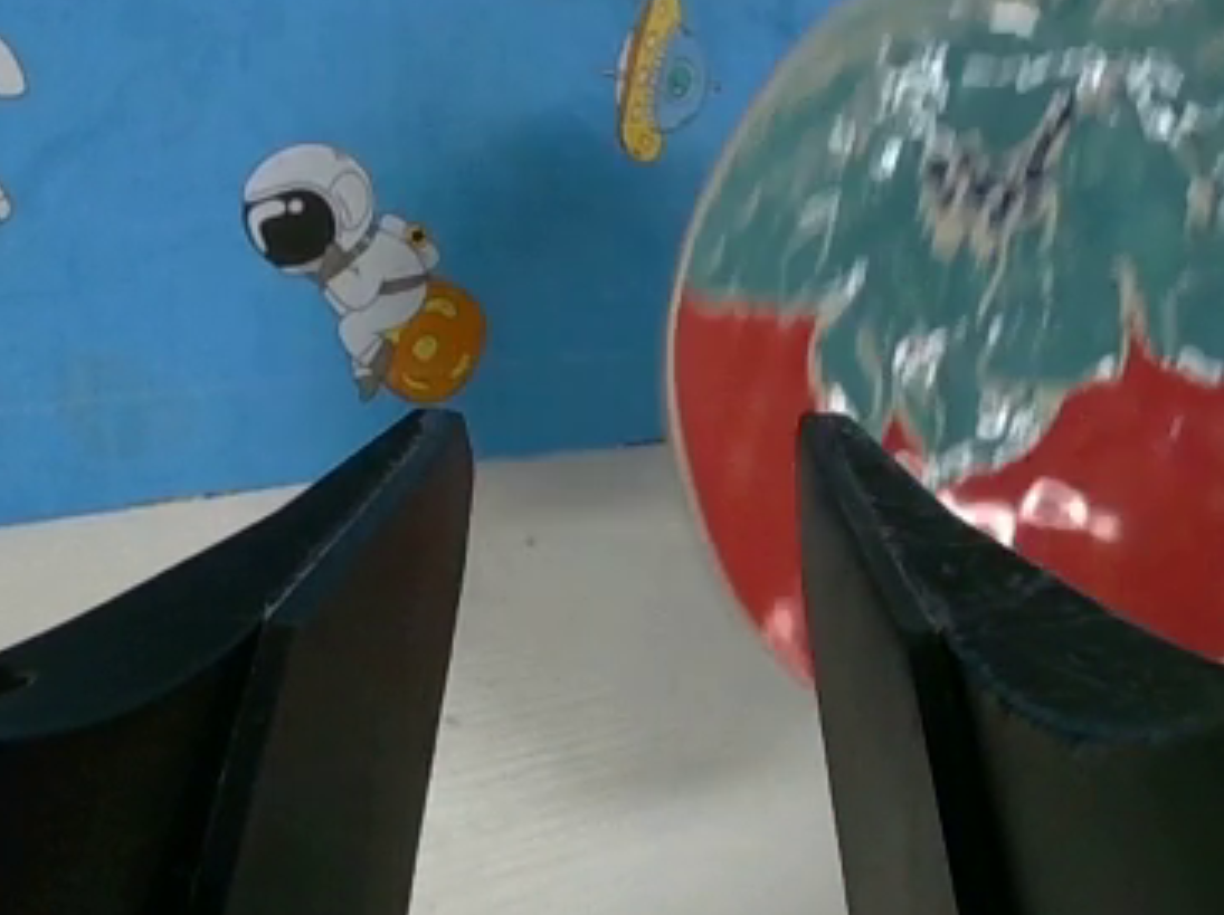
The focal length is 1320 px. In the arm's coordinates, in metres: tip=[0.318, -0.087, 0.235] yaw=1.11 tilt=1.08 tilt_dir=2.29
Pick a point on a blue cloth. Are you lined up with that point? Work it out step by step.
Blue cloth: at (233, 15)
Where the gripper would land if lowered straight down: (144, 405)
Error right in the picture ≈ 0.020 m
Error up in the picture ≈ 0.101 m
Picture right, in the arm's axes = (cos(yaw), sin(yaw)) = (cos(1.11), sin(1.11)) = (0.445, 0.896)
Picture up, in the arm's axes = (-sin(yaw), cos(yaw)) = (-0.896, 0.445)
Move = error right × picture right + error up × picture up = 0.020 × (0.445, 0.896) + 0.101 × (-0.896, 0.445) = (-0.082, 0.063) m
New position = tip + move = (0.318, -0.087) + (-0.082, 0.063) = (0.236, -0.024) m
Length of the move = √((-0.082)² + 0.063²) = 0.103 m
Lined up (within 0.02 m)? 0.103 ≥ 0.02, so no
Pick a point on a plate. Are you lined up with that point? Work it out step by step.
Plate: at (1027, 222)
Where the gripper would land if lowered straight down: (144, 405)
Error right in the picture ≈ 0.191 m
Error up in the picture ≈ 0.046 m
Picture right, in the arm's axes = (cos(yaw), sin(yaw)) = (cos(1.11), sin(1.11)) = (0.445, 0.896)
Picture up, in the arm's axes = (-sin(yaw), cos(yaw)) = (-0.896, 0.445)
Move = error right × picture right + error up × picture up = 0.191 × (0.445, 0.896) + 0.046 × (-0.896, 0.445) = (0.044, 0.192) m
New position = tip + move = (0.318, -0.087) + (0.044, 0.192) = (0.362, 0.105) m
Length of the move = √(0.044² + 0.192²) = 0.197 m
Lined up (within 0.02 m)? 0.197 ≥ 0.02, so no
